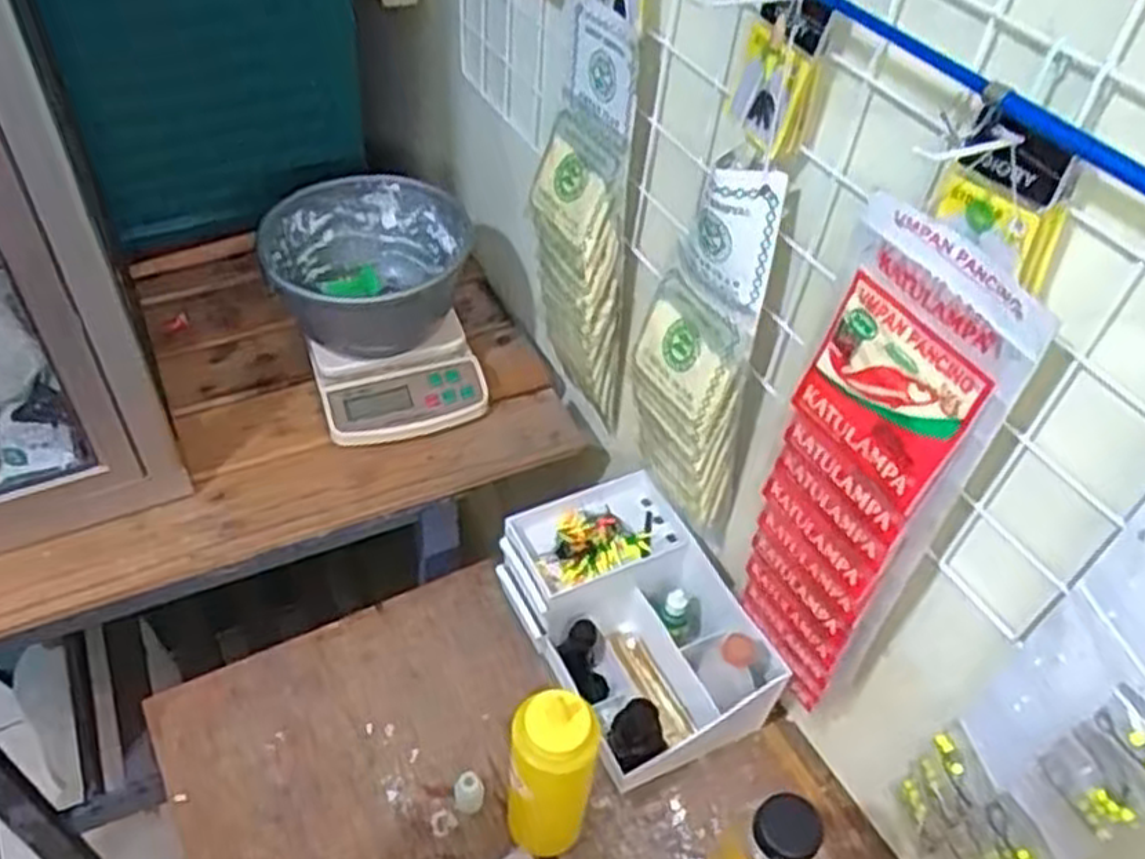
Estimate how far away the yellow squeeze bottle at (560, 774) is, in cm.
67.4
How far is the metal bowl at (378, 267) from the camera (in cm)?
90.5
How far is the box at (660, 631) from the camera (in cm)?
80.6
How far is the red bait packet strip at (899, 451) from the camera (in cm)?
58.1
